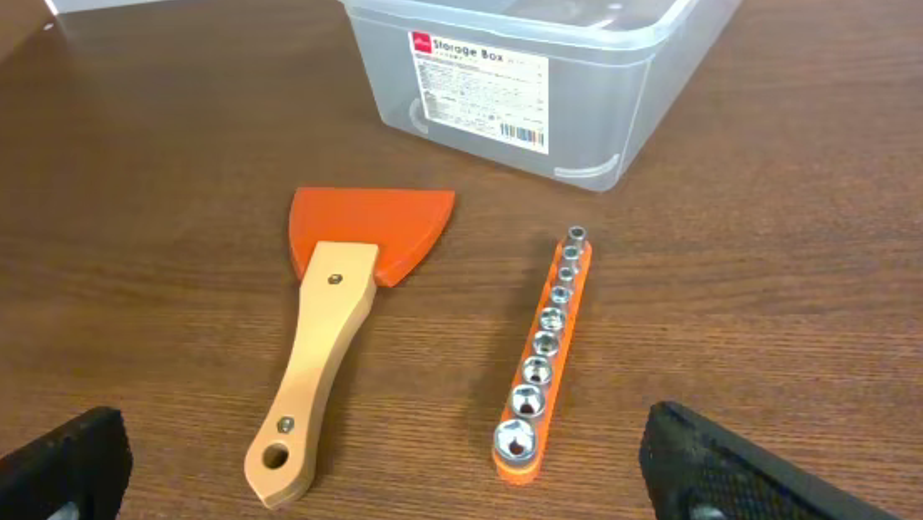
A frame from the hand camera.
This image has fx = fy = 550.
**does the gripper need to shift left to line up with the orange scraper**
Yes

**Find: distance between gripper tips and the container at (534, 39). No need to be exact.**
The gap from the gripper tips to the container is around 20 cm.

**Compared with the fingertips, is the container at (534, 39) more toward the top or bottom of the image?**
The container at (534, 39) is nearer the top of the image than the fingertips.

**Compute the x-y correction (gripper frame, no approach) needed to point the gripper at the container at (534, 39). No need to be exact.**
To center the container at (534, 39) on the tool axis, the gripper moves 6 cm to the right and 5 cm up.

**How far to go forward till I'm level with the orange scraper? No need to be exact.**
The approach-axis offset between the TCP and the orange scraper is 20 cm.

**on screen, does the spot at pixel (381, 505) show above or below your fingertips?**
The spot at pixel (381, 505) appears below the fingertips in the picture.

